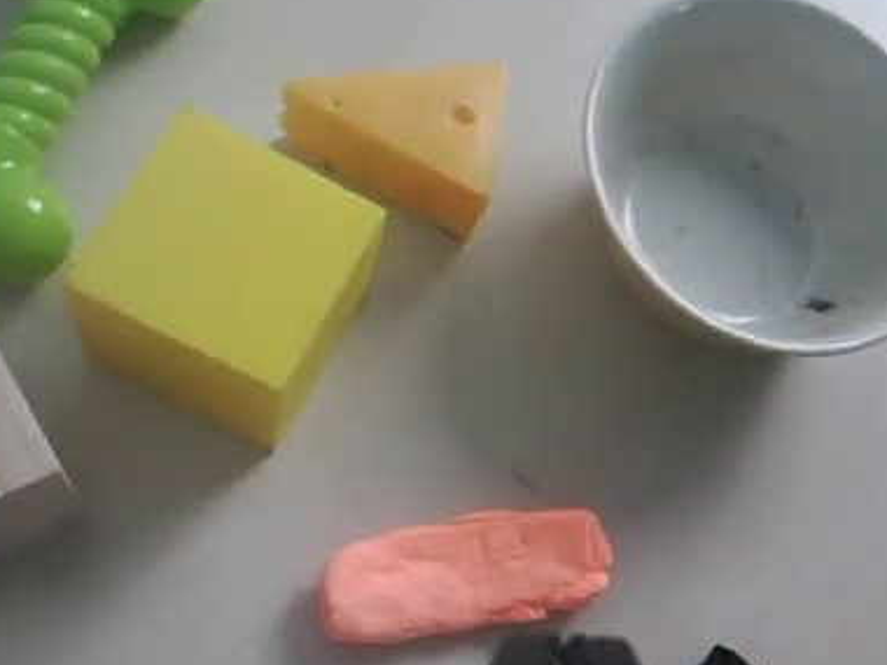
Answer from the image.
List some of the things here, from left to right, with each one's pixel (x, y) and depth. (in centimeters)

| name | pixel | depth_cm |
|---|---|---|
| yellow cube | [225, 278] | 29.4 |
| toy cheese wedge | [425, 143] | 35.0 |
| orange eraser | [484, 568] | 34.1 |

